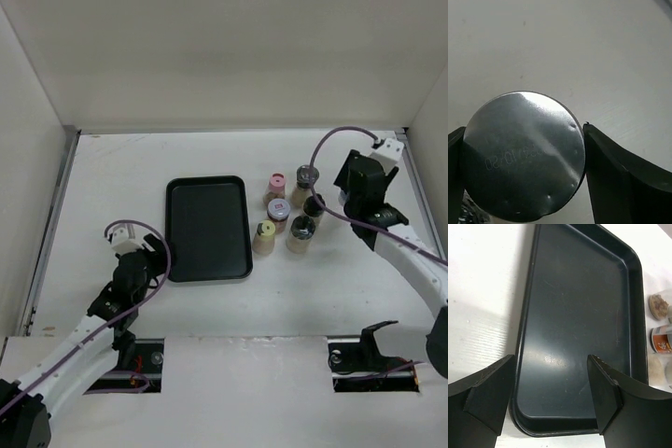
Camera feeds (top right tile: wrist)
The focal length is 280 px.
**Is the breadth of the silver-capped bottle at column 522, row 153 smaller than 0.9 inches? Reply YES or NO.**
NO

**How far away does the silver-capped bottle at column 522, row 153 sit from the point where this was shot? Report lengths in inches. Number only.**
5

